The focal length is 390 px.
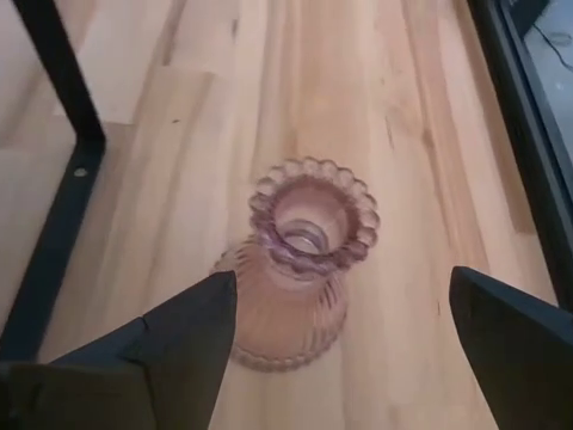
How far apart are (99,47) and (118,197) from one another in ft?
0.371

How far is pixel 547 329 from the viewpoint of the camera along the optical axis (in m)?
0.066

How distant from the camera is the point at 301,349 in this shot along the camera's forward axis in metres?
0.179

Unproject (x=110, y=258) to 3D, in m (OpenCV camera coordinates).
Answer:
(-0.084, 0.021, 0.189)

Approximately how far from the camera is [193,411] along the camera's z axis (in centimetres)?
7.6

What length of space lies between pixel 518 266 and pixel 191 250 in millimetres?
186

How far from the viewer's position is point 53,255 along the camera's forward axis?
7.27 inches

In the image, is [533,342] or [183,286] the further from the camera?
[183,286]

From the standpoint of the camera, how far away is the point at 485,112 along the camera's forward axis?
27.8cm

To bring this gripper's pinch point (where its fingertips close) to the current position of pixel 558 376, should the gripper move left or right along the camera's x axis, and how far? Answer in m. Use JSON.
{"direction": "right", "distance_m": 0.030}

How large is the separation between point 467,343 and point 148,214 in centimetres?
16.2

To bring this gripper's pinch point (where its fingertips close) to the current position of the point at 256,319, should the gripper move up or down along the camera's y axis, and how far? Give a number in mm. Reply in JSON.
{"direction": "down", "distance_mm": 29}

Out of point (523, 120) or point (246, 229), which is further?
point (523, 120)

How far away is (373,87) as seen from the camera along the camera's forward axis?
0.272 meters

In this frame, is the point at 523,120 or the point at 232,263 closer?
the point at 232,263

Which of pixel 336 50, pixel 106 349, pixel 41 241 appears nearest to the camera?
pixel 106 349

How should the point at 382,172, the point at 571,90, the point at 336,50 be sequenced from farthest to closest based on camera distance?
1. the point at 571,90
2. the point at 336,50
3. the point at 382,172

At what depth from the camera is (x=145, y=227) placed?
19.9cm

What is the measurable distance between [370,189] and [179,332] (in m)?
0.179

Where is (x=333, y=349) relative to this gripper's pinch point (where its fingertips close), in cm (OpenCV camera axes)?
(0.5, 4.5, 7.5)

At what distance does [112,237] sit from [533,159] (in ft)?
0.850

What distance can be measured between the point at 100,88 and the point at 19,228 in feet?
0.312

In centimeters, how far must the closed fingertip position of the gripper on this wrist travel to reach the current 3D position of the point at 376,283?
10.0

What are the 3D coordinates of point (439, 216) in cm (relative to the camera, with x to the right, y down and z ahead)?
(9.3, 0.1, 22.8)

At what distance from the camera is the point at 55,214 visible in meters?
0.194

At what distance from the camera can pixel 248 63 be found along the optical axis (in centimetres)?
26.5

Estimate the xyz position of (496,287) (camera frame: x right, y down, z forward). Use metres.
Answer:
(0.049, 0.017, 0.087)
